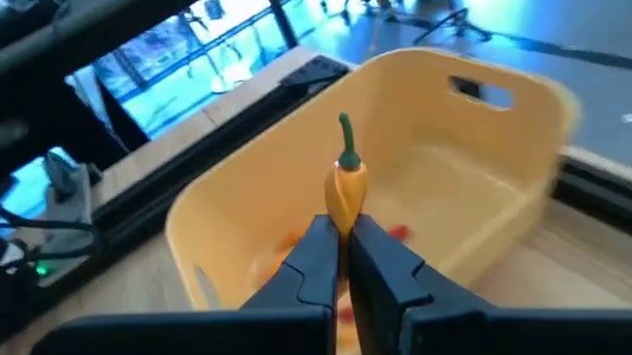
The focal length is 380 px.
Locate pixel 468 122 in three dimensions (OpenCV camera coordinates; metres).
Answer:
(0.101, -0.037, 0.255)

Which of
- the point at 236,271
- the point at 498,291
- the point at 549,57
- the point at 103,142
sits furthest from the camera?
the point at 549,57

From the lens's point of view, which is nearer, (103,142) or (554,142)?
(554,142)

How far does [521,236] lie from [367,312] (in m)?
0.17

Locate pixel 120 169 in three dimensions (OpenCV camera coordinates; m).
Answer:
(-0.243, -0.010, 0.473)

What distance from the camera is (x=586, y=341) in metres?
0.04

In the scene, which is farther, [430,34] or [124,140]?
[430,34]

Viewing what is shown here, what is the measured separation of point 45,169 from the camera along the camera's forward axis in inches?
17.22

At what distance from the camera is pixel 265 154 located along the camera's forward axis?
257 mm

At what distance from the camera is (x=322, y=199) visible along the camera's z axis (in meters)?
0.29

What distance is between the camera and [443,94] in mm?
258

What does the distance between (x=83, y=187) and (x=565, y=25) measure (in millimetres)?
2165

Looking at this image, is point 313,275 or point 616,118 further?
point 616,118

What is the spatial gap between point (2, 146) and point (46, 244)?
0.28 meters

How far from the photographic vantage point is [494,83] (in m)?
0.22

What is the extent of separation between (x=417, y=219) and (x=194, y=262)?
0.467ft

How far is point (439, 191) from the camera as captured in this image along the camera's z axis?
0.27 m

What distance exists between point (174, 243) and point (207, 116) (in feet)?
1.00

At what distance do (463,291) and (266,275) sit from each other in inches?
8.26

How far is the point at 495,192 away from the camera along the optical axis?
0.25m

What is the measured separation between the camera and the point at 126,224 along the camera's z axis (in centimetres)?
35.2

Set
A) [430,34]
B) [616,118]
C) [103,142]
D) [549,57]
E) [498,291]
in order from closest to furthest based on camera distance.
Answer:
1. [498,291]
2. [103,142]
3. [616,118]
4. [549,57]
5. [430,34]

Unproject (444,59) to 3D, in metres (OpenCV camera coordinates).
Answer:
(0.082, -0.075, 0.242)
